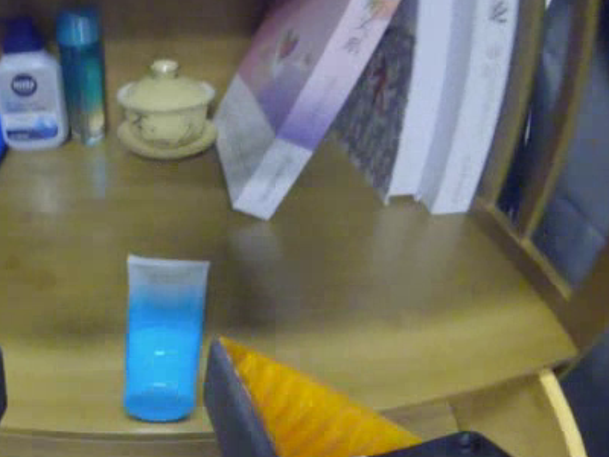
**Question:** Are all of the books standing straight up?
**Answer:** No, one of them is leaning over to the side.

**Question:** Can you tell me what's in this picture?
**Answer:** A gripper with an orange ridged pad reaches toward a wooden surface holding a blue squeeze tube, with a lidded cup, two bottles and some books behind it.

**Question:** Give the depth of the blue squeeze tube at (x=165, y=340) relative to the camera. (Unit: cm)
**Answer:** From where the picture was taken, the blue squeeze tube at (x=165, y=340) is about 20.2cm away.

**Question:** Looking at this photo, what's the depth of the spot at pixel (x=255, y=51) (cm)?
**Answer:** The estimated depth of the spot at pixel (x=255, y=51) from the camera is 40.2cm.

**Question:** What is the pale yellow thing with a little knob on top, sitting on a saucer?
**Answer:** A lidded tea cup

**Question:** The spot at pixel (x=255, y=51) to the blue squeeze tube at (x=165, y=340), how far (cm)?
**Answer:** From the spot at pixel (x=255, y=51) to the blue squeeze tube at (x=165, y=340) it is 30.7cm.

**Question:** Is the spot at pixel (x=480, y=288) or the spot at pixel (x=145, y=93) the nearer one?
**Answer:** Measured from the camera, the closer of the spot at pixel (x=480, y=288) and the spot at pixel (x=145, y=93) is the spot at pixel (x=480, y=288).

